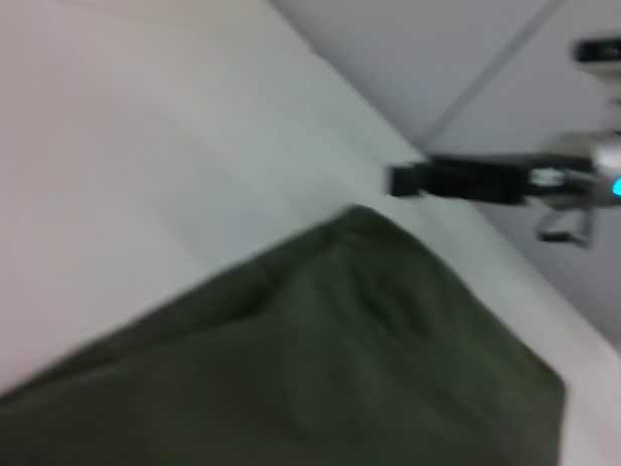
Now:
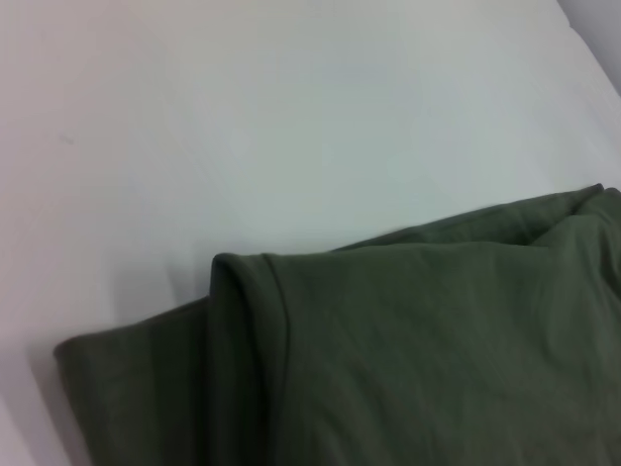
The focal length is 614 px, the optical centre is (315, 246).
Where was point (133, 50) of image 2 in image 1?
out of view
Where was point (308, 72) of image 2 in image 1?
out of view
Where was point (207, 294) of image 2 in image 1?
out of view
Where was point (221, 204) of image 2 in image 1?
out of view
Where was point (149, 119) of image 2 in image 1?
out of view
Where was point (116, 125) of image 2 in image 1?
out of view
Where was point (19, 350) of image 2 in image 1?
out of view
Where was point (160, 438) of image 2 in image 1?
out of view
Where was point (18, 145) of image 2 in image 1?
out of view
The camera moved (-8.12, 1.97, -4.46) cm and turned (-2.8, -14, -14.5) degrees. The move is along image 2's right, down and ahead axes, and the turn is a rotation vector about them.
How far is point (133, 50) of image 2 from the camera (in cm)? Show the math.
Match in image 1: out of view, so can't triangulate
Depth by eye ~ 25.5 cm
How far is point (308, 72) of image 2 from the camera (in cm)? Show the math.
Match in image 1: out of view, so can't triangulate
Depth by eye ~ 33.8 cm
